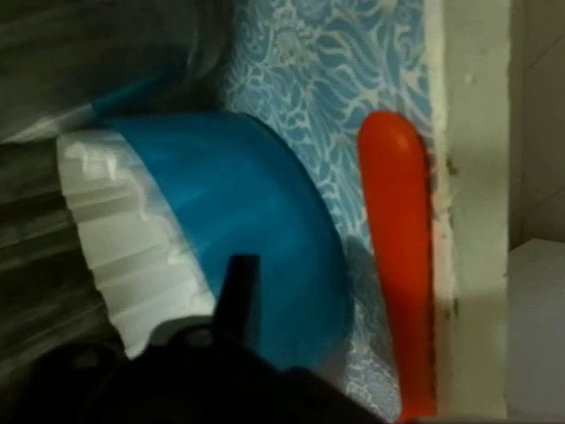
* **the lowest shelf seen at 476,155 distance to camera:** 147 millimetres.
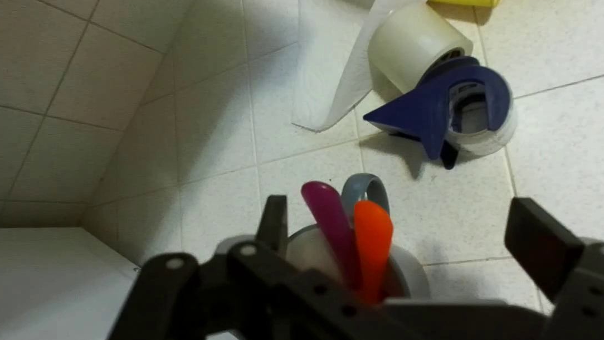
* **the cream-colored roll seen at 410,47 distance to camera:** 276 millimetres.
